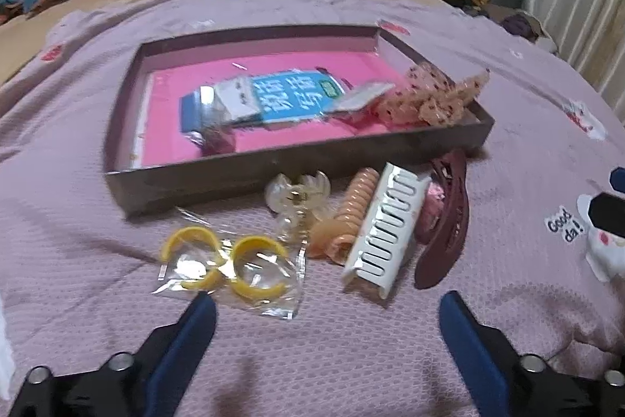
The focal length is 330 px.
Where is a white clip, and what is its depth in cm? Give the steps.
Location: (387, 231)
Endpoints: (363, 220), (413, 240)
Size in pixels = √((413 − 363)² + (240 − 220)²) = 54 px
Physical size ≈ 2.9 cm
Distance = focal length × physical size / size in pixels = 330 × 2.9 / 54 = 17.7 cm
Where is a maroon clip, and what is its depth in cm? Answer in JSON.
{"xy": [447, 225], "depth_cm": 18.6}
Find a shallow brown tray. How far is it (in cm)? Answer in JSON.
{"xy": [200, 186], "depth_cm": 18.7}
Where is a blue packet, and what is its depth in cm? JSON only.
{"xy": [274, 102], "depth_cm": 27.8}
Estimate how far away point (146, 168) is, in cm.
16.3
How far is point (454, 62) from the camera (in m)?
0.41
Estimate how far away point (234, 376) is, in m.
0.14
